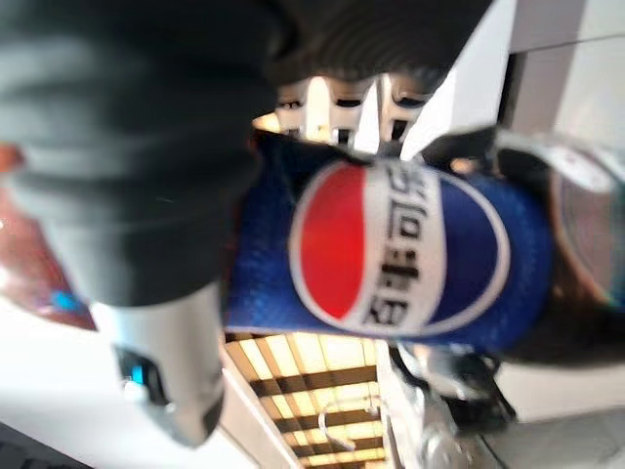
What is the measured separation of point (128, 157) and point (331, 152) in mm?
64

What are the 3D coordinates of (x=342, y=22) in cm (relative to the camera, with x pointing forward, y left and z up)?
(6.0, -0.9, 4.4)

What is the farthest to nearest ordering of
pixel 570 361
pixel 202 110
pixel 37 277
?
pixel 570 361 → pixel 37 277 → pixel 202 110

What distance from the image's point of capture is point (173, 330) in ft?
0.22

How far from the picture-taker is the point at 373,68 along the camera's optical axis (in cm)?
7.9

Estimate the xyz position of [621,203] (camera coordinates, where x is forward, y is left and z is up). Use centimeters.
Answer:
(9.8, -10.5, 1.5)

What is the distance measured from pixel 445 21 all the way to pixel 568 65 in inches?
16.12

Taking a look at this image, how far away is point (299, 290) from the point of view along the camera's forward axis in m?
0.09

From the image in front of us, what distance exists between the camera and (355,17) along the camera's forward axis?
0.06 metres

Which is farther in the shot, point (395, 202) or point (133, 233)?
point (395, 202)

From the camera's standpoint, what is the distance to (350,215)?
0.09m

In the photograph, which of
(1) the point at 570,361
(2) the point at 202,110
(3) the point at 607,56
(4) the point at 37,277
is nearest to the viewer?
(2) the point at 202,110

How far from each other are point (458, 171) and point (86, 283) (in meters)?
0.11

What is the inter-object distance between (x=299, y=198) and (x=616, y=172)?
0.358ft

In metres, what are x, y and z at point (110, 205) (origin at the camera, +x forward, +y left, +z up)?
(0.050, 0.030, 0.007)

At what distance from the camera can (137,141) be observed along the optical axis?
0.04 m

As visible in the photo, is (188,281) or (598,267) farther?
(598,267)

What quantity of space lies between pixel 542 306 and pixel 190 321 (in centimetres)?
10.7

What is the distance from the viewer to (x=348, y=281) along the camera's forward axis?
0.290 feet

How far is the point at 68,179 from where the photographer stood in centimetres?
4.9

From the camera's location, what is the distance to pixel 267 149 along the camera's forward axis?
0.09 meters

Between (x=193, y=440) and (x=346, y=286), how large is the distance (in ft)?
0.22
